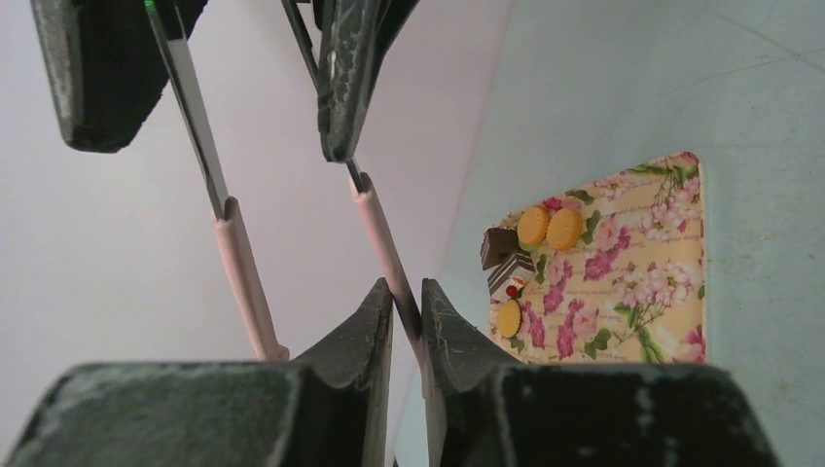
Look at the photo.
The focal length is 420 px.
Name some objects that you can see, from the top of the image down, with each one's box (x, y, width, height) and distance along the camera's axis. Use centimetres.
- floral placemat: [489, 152, 216, 212], 37.2 cm
- yellow round cookie: [517, 205, 33, 41], 50.2 cm
- yellow round cookie: [546, 208, 37, 43], 45.7 cm
- brown chocolate cube: [481, 228, 38, 42], 53.2 cm
- chocolate cake slice: [487, 250, 49, 52], 50.3 cm
- yellow round cookie: [498, 300, 23, 39], 53.0 cm

